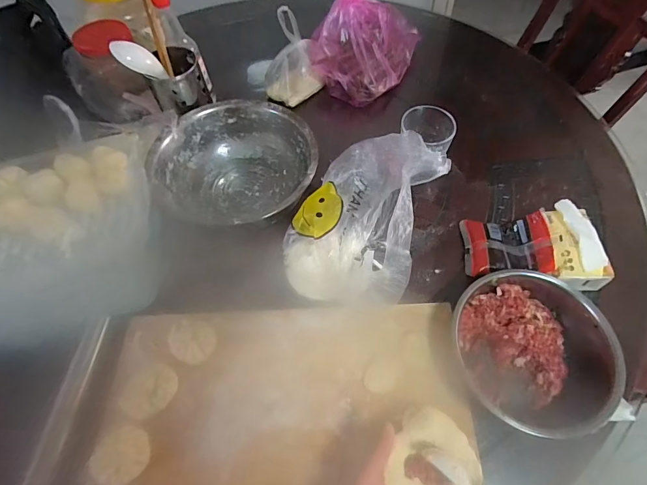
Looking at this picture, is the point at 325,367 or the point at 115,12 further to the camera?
the point at 115,12

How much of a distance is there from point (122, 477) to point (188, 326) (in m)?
0.193

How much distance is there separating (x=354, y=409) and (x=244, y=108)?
1.946 ft

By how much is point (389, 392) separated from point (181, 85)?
654mm

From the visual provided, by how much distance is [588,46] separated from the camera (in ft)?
3.267

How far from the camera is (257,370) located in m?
0.551

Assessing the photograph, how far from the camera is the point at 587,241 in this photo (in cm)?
55.7

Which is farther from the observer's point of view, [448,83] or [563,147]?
[448,83]

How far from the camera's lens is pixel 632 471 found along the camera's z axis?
3.643ft

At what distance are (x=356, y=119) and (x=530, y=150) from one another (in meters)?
0.417

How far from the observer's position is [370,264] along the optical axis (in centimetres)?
57.7

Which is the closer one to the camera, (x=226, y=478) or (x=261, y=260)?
(x=226, y=478)

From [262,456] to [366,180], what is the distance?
1.404 ft

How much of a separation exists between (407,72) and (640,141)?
5.801 feet

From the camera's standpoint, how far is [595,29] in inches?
38.13

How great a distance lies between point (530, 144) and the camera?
80.8 centimetres

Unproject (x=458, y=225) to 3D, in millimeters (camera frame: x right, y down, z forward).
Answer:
(255, -31, 666)

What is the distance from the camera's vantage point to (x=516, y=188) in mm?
725

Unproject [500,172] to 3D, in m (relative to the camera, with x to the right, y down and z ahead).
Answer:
(0.380, -0.149, 0.749)

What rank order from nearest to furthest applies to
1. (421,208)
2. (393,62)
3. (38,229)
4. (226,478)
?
(226,478) < (38,229) < (421,208) < (393,62)

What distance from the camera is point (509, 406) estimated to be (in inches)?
20.24

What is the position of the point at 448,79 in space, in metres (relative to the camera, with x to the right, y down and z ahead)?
(0.322, -0.416, 0.913)

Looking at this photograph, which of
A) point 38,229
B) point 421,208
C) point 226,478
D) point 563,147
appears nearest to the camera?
point 226,478
